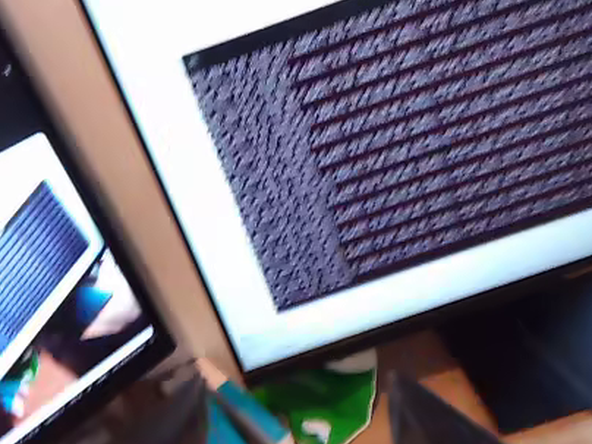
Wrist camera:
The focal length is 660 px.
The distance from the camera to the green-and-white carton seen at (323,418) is 23 inches.
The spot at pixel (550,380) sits 23 inches from the camera.
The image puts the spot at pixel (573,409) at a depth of 21 inches.
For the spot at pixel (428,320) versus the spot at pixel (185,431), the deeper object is the spot at pixel (428,320).
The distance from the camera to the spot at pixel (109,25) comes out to 15 inches.
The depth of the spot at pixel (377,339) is 20 inches.
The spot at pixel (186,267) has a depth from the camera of 23 inches.
